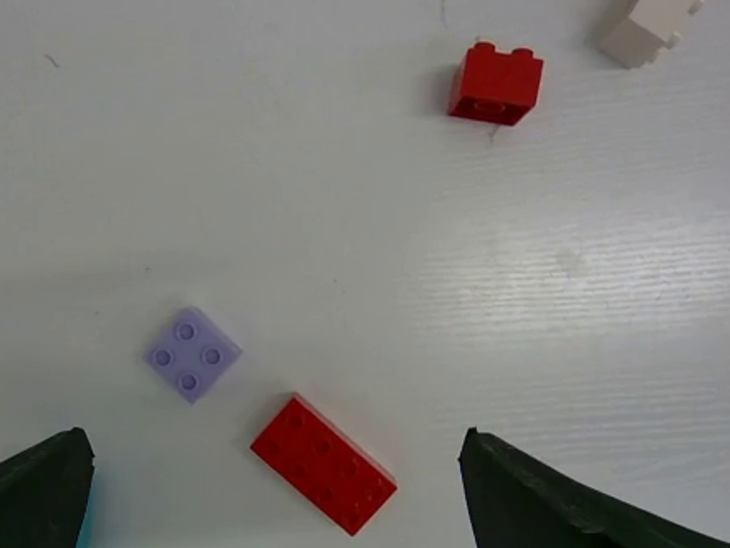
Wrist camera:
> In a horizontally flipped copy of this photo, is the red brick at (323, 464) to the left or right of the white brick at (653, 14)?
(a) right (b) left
a
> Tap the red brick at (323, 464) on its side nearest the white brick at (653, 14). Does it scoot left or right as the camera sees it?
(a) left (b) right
a
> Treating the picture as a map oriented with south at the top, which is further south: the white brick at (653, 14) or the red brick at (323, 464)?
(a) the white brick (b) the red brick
a
